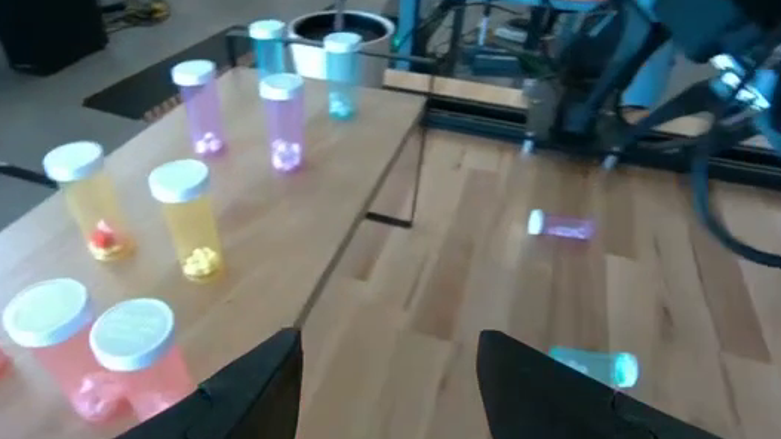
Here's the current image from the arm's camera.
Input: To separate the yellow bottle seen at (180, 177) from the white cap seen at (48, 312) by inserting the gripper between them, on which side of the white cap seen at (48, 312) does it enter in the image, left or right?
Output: right
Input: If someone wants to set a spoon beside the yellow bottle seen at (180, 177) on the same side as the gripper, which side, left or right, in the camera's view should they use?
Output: right
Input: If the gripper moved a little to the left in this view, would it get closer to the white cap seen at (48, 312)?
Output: yes
